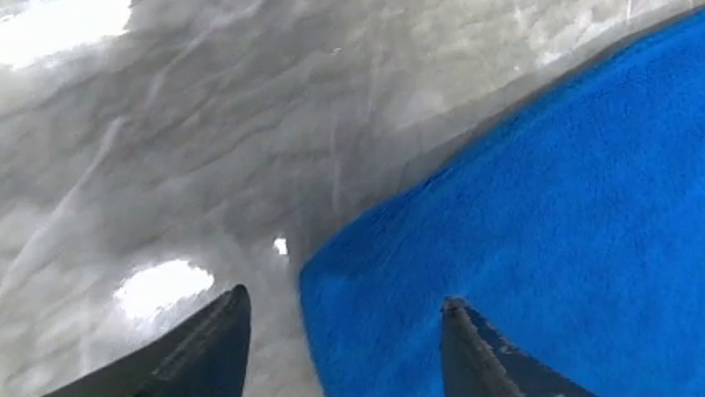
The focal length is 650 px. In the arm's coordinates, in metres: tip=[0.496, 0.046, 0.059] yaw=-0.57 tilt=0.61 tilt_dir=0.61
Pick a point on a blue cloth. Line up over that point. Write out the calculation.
Blue cloth: pixel (677, 228)
Spot straight below the gripper: (312, 246)
Error right in the picture ≈ 0.126 m
Error up in the picture ≈ -0.004 m
Picture right, in the arm's axes = (cos(yaw), sin(yaw)) = (cos(-0.57), sin(-0.57)) = (0.842, -0.540)
Picture up, in the arm's axes = (-sin(yaw), cos(yaw)) = (0.540, 0.842)
Move = error right * picture right + error up * picture up = 0.126 * (0.842, -0.540) + (-0.004) * (0.540, 0.842) = (0.104, -0.071) m
Target = tip + move = (0.496, 0.046) + (0.104, -0.071) = (0.600, -0.025) m
Distance to move = sqrt(0.104^2 + (-0.071)^2) = 0.126 m
Lined up already (within 0.02 m)? 0.126 >= 0.02, so no
